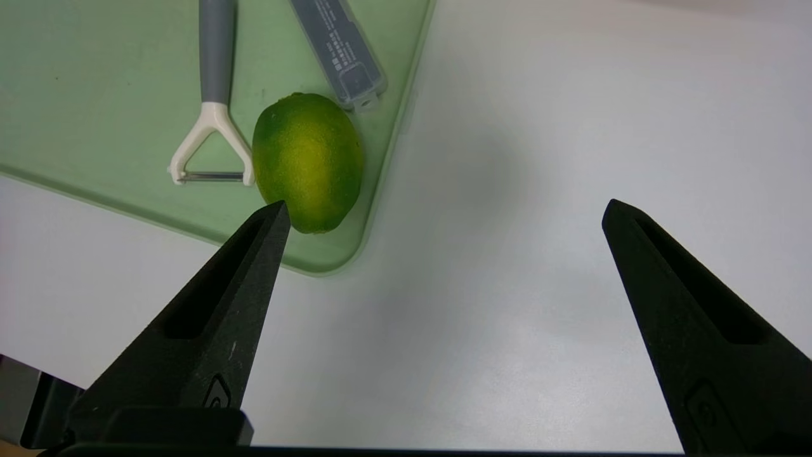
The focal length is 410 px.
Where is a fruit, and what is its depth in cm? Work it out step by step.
Pixel: (308, 157)
Opposite edges: (307, 94), (307, 233)
Size in the image = 233 - 94 = 139 px
Real size ≈ 8.1 cm
Depth = focal length * real size / size in the image = 410 * 8.1 / 139 = 23.9 cm
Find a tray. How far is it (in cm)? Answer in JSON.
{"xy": [99, 84], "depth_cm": 32.4}
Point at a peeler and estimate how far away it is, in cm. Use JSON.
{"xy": [212, 70], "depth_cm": 28.9}
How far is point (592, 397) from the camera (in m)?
0.254
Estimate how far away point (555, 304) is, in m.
0.260
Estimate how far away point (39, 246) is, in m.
0.331
